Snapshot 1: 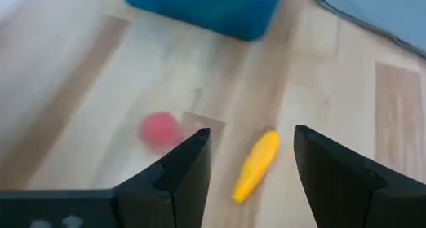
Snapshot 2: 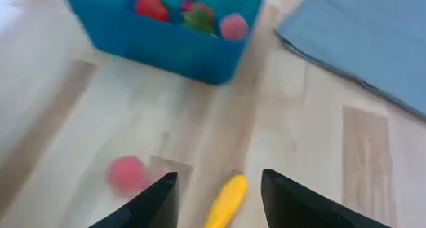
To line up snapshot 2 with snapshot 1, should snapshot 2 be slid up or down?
up
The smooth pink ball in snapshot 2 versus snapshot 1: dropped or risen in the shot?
dropped
